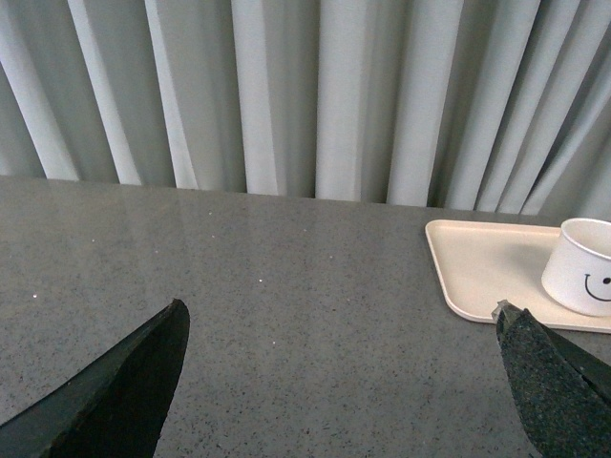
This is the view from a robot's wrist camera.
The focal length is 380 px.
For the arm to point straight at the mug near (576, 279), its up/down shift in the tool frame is 17.8 cm down.
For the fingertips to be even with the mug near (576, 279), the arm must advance 25.4 cm.
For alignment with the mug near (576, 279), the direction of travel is right.
